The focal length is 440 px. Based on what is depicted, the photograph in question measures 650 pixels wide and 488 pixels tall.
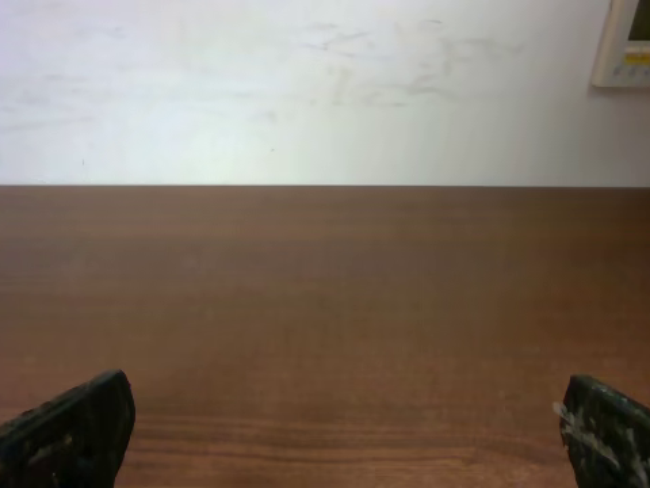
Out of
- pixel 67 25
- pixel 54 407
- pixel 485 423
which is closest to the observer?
pixel 54 407

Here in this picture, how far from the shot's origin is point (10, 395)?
1.040ft

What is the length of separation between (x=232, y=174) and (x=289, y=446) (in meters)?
0.431

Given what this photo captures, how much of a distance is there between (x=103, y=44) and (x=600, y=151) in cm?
66.6

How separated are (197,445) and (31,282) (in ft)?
0.889

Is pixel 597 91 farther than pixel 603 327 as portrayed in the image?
Yes

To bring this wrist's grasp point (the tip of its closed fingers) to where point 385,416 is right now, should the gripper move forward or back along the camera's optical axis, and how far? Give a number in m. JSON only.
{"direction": "forward", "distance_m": 0.195}

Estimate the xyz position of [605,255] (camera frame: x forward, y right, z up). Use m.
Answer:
(0.455, 0.303, -0.012)

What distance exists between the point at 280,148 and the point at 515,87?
318 mm

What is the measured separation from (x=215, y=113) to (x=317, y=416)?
432 mm

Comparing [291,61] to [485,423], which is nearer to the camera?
[485,423]

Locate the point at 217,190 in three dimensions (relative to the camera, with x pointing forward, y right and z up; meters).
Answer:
(0.617, -0.148, 0.074)

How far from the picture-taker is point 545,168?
0.606 meters

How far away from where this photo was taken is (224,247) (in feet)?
1.593

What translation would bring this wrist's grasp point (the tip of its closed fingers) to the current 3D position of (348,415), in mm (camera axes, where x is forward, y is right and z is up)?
(197, 11, -80)

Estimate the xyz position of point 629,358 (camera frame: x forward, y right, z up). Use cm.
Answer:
(32.6, 23.6, -8.9)

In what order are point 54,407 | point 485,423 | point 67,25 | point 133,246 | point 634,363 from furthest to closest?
1. point 67,25
2. point 133,246
3. point 634,363
4. point 485,423
5. point 54,407

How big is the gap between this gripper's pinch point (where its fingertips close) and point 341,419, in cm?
21.1

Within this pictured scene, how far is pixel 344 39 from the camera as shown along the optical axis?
53.3 cm

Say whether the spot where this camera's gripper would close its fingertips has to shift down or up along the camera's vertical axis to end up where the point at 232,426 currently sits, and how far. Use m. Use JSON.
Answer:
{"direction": "down", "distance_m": 0.084}

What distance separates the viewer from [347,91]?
564mm

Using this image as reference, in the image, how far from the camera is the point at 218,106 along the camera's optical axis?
1.902 feet

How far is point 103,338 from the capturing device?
0.365m

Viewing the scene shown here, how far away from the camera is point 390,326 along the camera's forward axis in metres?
0.367

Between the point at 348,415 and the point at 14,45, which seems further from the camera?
the point at 14,45

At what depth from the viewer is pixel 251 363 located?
0.336 m

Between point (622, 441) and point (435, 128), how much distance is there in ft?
1.816
